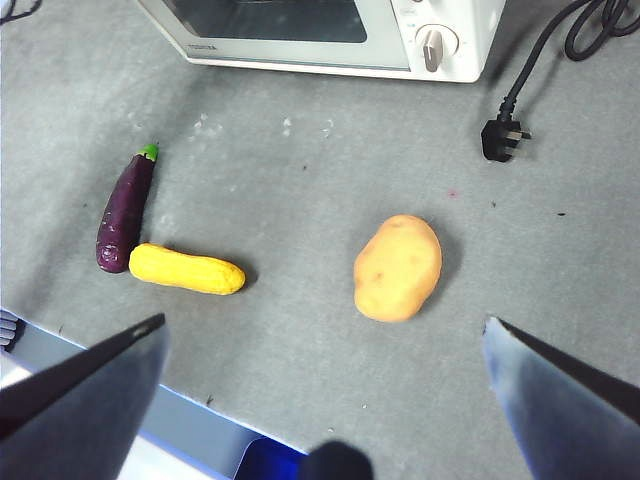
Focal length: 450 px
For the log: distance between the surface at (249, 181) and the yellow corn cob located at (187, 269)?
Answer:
12.3 centimetres.
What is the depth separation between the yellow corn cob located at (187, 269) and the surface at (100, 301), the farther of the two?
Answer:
7.0 centimetres.
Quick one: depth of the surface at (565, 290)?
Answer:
35.4 centimetres.
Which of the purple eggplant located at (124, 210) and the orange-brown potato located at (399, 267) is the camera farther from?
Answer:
The purple eggplant.
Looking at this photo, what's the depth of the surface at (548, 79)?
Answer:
42.6 centimetres.
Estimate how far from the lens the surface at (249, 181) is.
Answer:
50.3 centimetres.
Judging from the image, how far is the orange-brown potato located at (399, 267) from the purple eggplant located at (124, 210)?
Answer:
33.0 centimetres.
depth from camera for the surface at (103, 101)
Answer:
65.0 centimetres.
